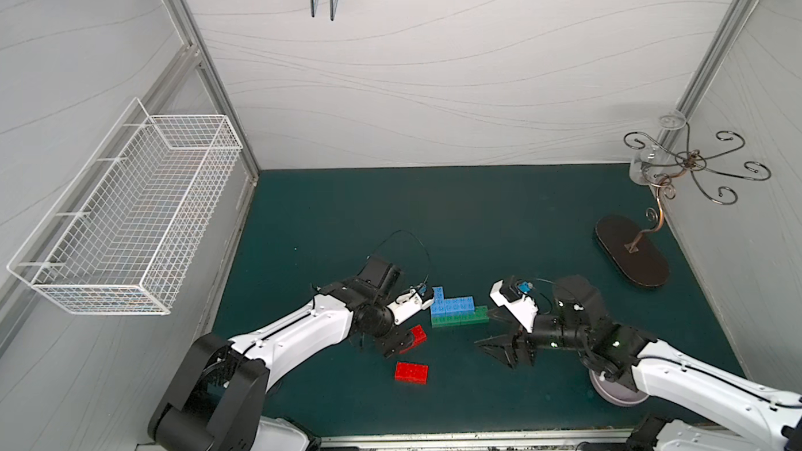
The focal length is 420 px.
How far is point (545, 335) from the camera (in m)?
0.692
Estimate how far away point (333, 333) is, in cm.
59.7
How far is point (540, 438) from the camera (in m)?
0.810
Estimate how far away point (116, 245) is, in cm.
68.3
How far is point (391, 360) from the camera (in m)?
0.793
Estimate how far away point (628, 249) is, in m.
1.049
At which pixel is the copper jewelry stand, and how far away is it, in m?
(643, 254), 1.035 m
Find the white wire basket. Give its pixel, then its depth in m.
(125, 237), 0.696 m
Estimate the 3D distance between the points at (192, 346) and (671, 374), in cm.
58.0
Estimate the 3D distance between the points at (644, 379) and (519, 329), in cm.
19.5
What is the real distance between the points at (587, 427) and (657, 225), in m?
0.448
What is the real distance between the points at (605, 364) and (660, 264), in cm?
51.8
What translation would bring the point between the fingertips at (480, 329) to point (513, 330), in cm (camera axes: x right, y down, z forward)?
4.7, -2.0, -7.4
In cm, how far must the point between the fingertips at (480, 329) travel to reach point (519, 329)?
9.7
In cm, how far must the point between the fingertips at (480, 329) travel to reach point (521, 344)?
10.6
